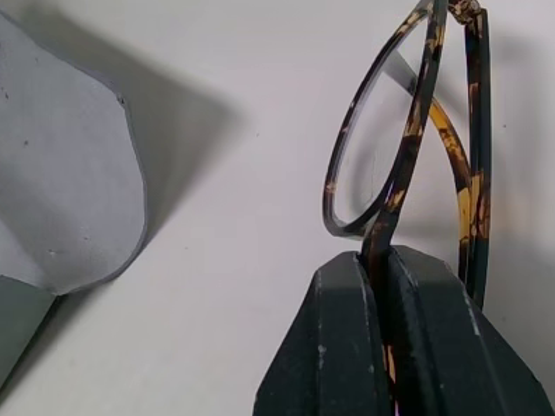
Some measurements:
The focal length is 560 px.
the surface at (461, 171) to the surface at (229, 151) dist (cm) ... 7
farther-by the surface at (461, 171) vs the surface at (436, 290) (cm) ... 5
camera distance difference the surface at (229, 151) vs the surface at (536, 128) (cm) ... 4
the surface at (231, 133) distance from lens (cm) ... 17
